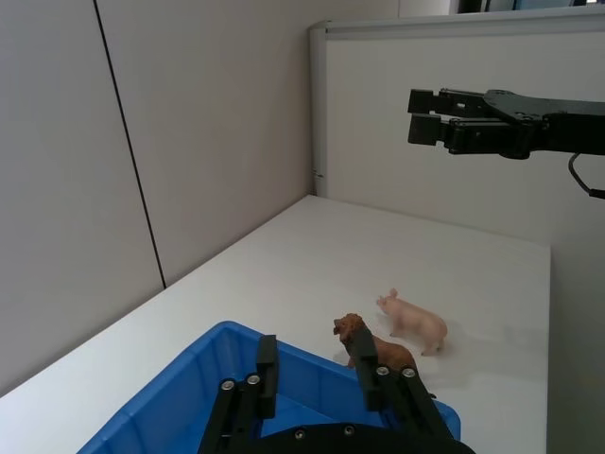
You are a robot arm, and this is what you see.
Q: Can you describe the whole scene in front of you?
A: A white table stands against pale panels, with a blue plastic bin in the foreground and two toy animals, a brown lion and a pink pig, near it. My black gripper fingers reach in from the bottom of the view. Another black robot arm with a gripper extends in from the upper right.
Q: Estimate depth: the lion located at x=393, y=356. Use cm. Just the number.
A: 36.6
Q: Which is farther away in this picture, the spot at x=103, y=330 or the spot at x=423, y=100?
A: spot at x=103, y=330
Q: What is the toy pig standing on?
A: The white table
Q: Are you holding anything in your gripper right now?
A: No, the gap between my gripper fingers looks empty.
